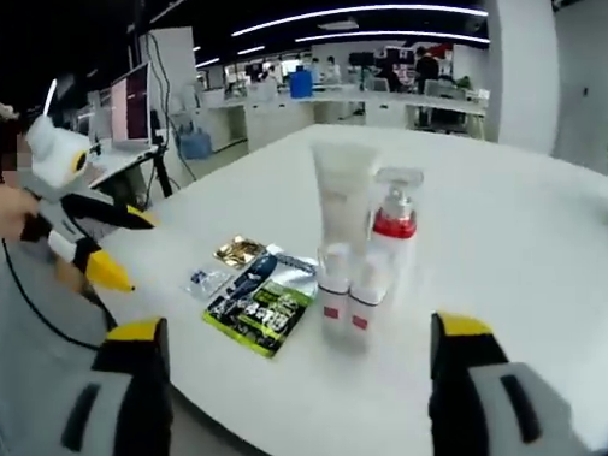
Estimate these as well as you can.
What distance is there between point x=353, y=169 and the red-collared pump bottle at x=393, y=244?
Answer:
roughly 2.8 inches
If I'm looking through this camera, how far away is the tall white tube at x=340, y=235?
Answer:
roughly 9.3 inches
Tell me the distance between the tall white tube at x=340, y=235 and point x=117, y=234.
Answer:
roughly 20.6 inches
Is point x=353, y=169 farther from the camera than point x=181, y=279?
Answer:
nope
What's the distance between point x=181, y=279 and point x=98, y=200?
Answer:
roughly 6.8 inches
